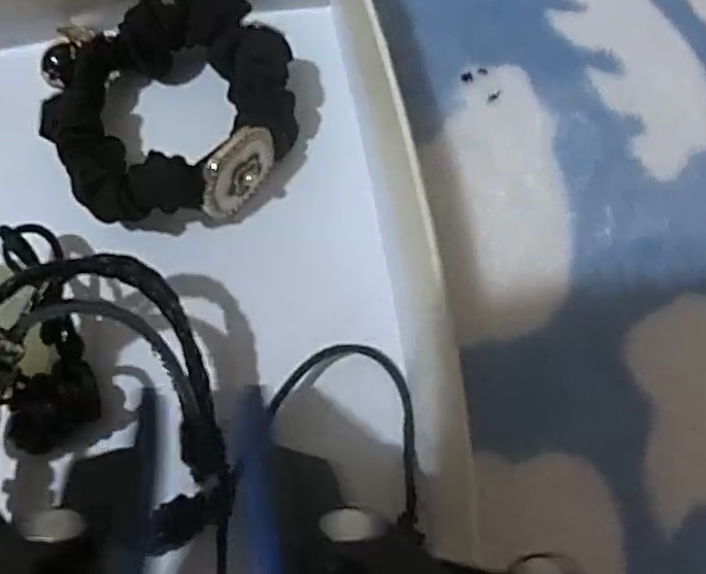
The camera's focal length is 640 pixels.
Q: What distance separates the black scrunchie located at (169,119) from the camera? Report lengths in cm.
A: 15.5 cm.
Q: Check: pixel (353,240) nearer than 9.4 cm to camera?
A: No.
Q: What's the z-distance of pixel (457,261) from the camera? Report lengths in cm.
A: 15.5 cm.
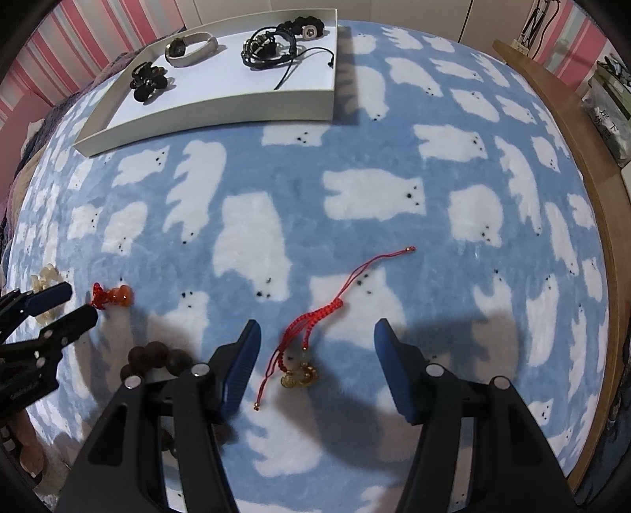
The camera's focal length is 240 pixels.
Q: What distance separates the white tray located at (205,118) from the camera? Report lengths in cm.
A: 17.2 cm.
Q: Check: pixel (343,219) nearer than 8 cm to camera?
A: No.
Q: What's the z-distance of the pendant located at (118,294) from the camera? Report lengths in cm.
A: 14.5 cm.
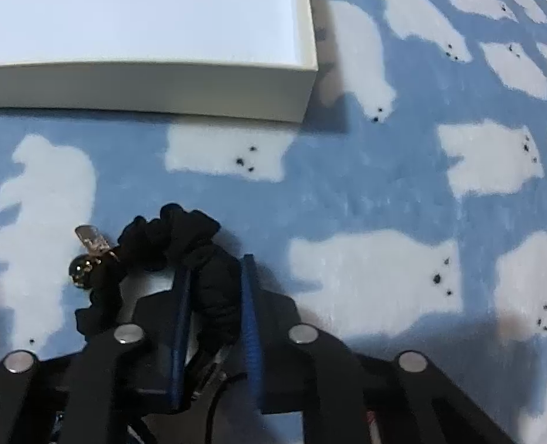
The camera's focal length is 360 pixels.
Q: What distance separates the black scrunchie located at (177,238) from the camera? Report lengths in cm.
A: 11.1 cm.
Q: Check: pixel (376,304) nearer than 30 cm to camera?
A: Yes.
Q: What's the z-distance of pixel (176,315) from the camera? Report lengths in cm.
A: 8.5 cm.
